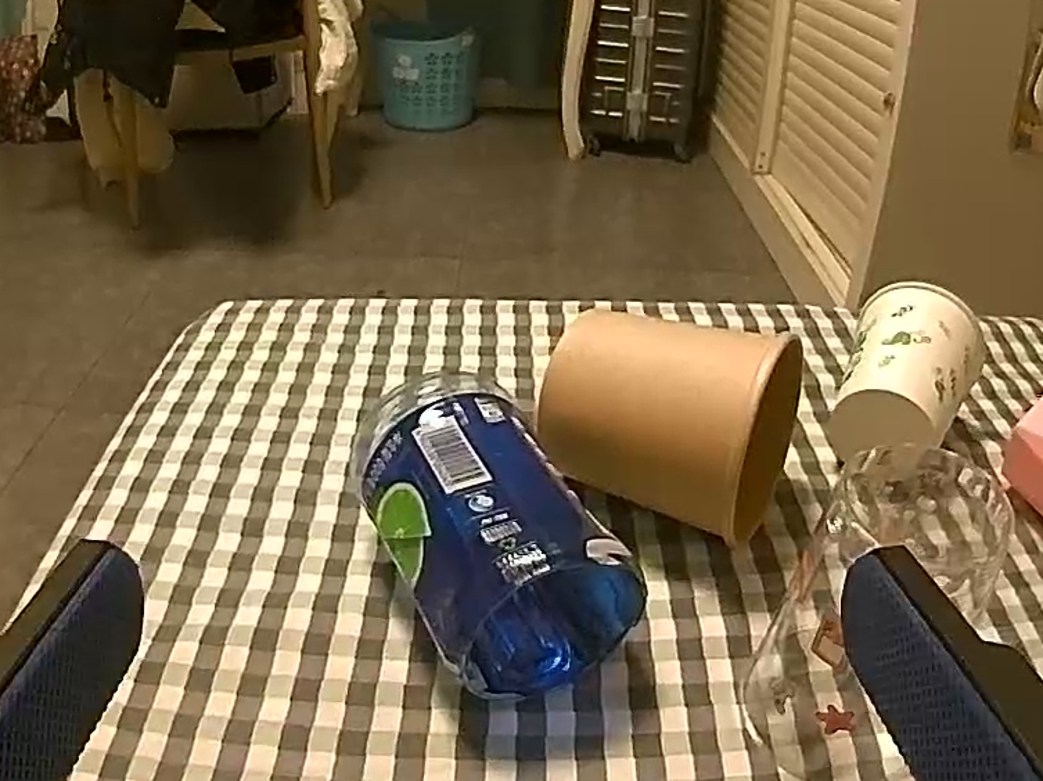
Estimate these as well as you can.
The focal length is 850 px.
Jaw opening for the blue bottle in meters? ~0.060 metres.
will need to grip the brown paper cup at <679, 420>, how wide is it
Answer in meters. ~0.070 metres.
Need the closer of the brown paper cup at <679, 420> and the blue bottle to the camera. The blue bottle.
